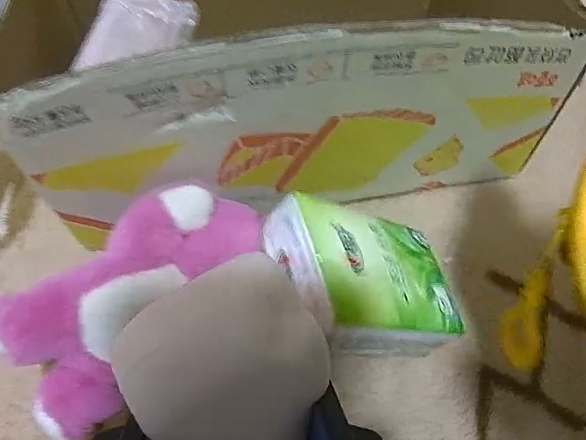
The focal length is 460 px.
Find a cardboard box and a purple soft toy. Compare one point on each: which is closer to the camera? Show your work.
Cardboard box: at (389, 45), depth: about 12.5 cm
Purple soft toy: at (174, 233), depth: about 15.9 cm
Depths: 12.5 < 15.9
Closer to the camera: cardboard box
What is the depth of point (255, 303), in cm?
10.2
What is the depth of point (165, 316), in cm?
10.2
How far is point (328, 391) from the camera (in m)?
0.106
